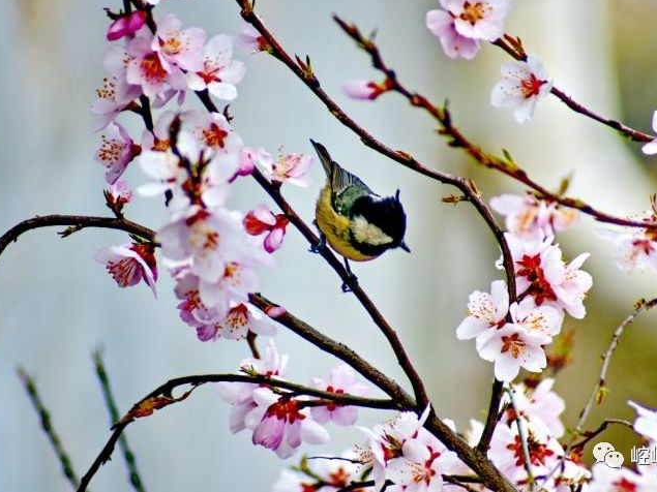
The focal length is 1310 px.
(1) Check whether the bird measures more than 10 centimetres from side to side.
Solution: nope
